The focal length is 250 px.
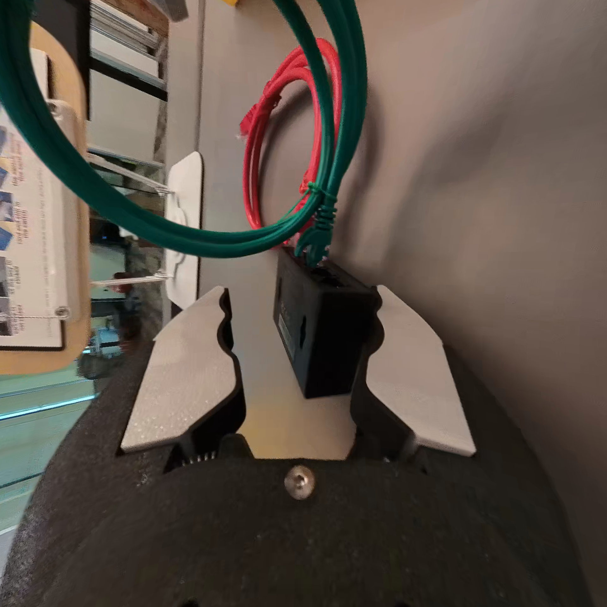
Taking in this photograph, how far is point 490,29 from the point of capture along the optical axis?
0.101m

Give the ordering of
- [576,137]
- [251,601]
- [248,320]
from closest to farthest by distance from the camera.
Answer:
[251,601]
[576,137]
[248,320]

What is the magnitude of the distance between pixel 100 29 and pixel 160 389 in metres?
4.777

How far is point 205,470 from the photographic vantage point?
0.051m

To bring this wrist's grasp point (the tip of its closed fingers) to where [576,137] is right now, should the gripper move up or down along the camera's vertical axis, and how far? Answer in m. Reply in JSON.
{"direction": "up", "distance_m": 0.047}

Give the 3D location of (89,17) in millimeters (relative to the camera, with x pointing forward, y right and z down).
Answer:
(589, -494, -662)

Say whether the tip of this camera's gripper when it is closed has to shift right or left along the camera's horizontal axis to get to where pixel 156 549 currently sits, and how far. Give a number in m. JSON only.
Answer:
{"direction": "left", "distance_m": 0.023}

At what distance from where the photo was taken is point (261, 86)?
8.86 inches

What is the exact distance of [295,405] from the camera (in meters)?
0.203

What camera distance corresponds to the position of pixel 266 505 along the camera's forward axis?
0.046 metres

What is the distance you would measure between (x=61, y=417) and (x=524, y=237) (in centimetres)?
575.6

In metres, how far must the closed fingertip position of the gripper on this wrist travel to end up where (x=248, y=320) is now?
0.127

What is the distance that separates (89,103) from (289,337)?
96.1cm

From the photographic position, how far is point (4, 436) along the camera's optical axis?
353.2 centimetres

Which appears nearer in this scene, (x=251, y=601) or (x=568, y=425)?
(x=251, y=601)

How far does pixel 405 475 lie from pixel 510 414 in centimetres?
7.9

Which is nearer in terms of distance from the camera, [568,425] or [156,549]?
[156,549]

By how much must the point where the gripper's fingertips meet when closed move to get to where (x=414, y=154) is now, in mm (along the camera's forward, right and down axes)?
(-19, 56, -65)

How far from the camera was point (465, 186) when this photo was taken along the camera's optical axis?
0.359 feet

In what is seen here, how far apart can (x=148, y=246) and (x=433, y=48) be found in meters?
3.463

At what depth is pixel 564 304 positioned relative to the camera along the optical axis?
0.088 metres

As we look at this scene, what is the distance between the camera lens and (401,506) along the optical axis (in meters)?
0.046

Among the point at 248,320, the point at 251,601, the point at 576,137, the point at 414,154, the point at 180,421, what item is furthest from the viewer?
the point at 248,320

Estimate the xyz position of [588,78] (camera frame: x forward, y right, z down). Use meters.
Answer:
(0.082, 0.092, -0.073)

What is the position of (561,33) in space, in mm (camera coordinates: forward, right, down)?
(86, 87, -92)

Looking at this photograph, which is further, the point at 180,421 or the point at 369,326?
the point at 369,326

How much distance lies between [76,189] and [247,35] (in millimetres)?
270
